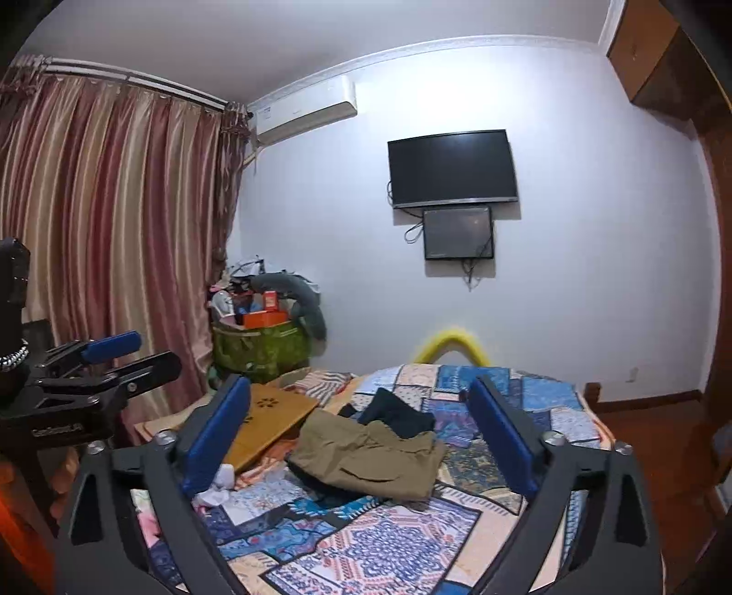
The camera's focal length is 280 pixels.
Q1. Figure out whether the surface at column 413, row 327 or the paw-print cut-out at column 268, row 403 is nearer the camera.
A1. The paw-print cut-out at column 268, row 403 is closer to the camera.

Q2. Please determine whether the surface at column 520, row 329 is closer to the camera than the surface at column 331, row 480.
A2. No

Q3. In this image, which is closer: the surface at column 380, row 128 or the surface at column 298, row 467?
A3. That would be the surface at column 298, row 467.

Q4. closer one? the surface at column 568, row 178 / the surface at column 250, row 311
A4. the surface at column 568, row 178

